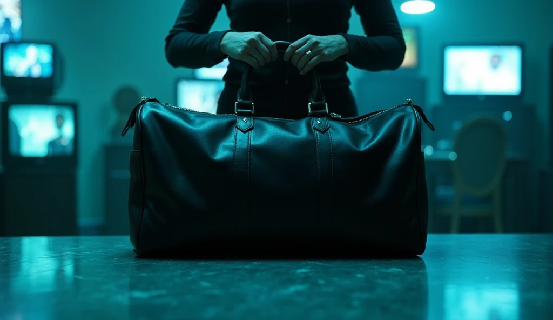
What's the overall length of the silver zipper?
About 0.50 m.
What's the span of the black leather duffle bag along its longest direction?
Probably 0.52 m.
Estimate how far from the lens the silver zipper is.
About 1.29 m from the camera.
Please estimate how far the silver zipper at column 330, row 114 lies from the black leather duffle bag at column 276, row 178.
approx 0.16 m
